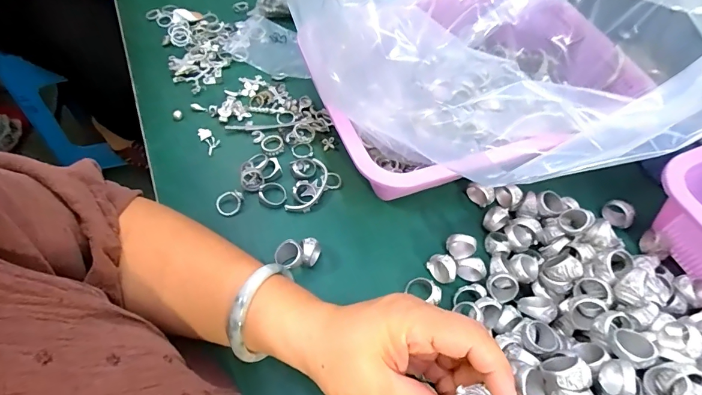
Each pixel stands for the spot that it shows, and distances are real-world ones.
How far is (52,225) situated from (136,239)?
0.187 ft

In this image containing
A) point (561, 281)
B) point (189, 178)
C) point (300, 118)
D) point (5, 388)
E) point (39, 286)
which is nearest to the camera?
point (5, 388)

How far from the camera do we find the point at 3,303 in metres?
0.157

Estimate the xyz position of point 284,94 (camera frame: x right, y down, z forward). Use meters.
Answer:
(-0.079, -0.119, 0.446)

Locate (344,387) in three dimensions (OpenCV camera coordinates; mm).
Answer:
(-4, 106, 216)

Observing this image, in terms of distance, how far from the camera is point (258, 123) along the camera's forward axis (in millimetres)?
423

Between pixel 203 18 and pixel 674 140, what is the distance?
1.637 ft

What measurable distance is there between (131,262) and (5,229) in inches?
3.55

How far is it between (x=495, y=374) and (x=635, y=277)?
0.549 feet

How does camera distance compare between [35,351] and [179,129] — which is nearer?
[35,351]

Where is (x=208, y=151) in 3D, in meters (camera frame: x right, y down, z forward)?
(-0.150, -0.048, 0.398)

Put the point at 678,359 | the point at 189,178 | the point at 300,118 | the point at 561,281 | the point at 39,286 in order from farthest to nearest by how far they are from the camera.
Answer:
1. the point at 300,118
2. the point at 189,178
3. the point at 561,281
4. the point at 678,359
5. the point at 39,286

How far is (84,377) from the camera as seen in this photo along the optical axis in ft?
0.551

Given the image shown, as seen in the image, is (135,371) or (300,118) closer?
(135,371)

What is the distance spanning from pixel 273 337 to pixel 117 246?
0.120 m

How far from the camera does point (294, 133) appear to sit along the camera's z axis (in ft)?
1.358

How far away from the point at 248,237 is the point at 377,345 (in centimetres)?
18.9

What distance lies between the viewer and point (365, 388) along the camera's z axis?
214mm

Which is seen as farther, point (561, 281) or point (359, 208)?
point (359, 208)

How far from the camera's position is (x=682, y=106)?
0.865 ft

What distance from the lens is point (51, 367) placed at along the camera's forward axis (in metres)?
0.158

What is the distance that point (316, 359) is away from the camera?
0.728ft

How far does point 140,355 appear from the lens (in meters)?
0.201
